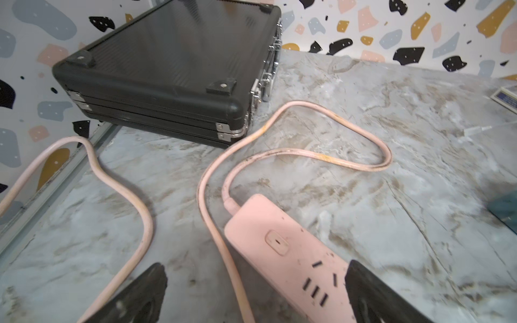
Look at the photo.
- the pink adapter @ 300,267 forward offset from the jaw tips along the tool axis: 2.0 cm
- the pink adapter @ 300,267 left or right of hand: right
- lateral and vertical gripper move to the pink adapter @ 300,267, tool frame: 3.1 cm right, 2.6 cm down
